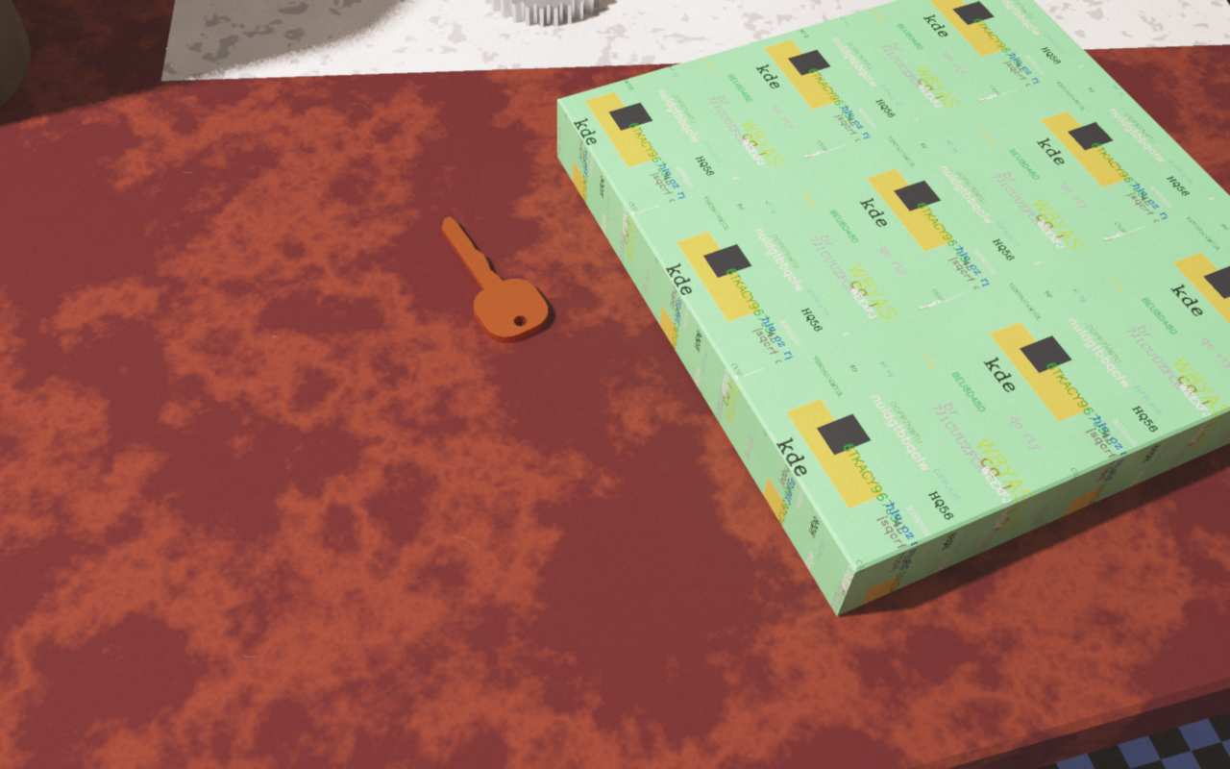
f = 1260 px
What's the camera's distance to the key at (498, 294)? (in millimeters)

375 mm

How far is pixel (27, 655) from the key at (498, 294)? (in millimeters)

158 mm

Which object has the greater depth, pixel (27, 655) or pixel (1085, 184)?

pixel (1085, 184)

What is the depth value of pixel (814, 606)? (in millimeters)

323 mm

